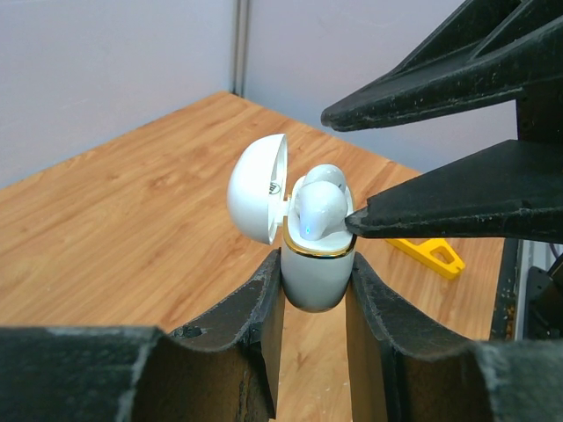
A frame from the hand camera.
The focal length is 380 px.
Seen from the camera, of the spot at (417, 109) and the spot at (32, 104) the further one is the spot at (32, 104).
In the depth comparison of the spot at (504, 93) and the spot at (440, 243), the closer one is the spot at (504, 93).
Subtracting the depth of the spot at (384, 331) from that of the spot at (260, 27) gives 0.80 m.
From where the picture was taken, the spot at (369, 137) is about 0.86 m away.
The vector from the spot at (417, 109) to the spot at (369, 137) has a length of 0.80 m.
The actual distance between the spot at (32, 104) and the spot at (260, 27) is close to 0.50 m.
